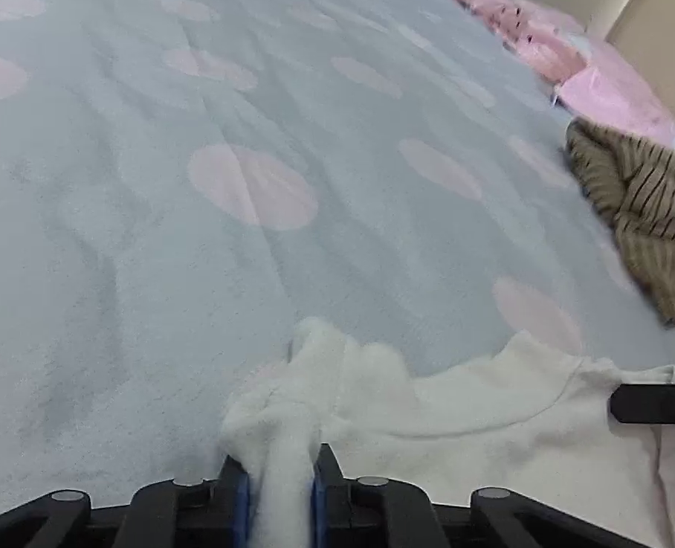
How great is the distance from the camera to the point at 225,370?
7.59 inches

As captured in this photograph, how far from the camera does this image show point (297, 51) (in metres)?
0.48

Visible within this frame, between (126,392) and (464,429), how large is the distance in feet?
0.40

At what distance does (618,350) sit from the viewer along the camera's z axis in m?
0.33

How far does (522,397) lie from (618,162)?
1.285 feet

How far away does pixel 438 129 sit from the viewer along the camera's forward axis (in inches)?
18.63

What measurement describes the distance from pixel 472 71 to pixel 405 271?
0.52 m

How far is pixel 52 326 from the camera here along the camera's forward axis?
0.17 m

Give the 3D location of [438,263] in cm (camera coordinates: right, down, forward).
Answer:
(5.7, -0.6, 30.8)

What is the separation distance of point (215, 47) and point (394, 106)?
160 millimetres

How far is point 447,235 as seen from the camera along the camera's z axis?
0.34 m

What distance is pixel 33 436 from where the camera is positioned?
142 millimetres

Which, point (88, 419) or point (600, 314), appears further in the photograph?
point (600, 314)

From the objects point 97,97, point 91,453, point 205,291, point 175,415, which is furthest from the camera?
point 97,97

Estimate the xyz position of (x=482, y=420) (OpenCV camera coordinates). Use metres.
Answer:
(0.058, 0.056, 0.206)

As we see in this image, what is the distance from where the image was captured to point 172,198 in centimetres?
25.2

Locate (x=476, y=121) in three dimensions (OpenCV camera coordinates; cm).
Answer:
(14.2, -15.5, 53.6)

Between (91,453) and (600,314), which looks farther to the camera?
(600,314)

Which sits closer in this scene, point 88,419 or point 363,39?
point 88,419

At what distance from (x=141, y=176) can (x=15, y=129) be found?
0.245 feet

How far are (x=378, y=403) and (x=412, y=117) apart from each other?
337 millimetres

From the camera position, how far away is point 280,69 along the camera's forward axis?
1.427 feet

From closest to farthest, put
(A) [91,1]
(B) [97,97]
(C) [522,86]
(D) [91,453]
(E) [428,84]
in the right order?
(D) [91,453]
(B) [97,97]
(A) [91,1]
(E) [428,84]
(C) [522,86]
